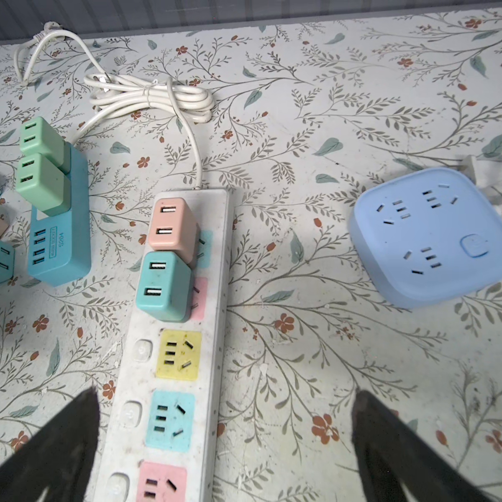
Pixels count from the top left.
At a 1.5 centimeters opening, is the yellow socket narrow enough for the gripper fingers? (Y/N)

N

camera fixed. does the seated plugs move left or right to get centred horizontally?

right

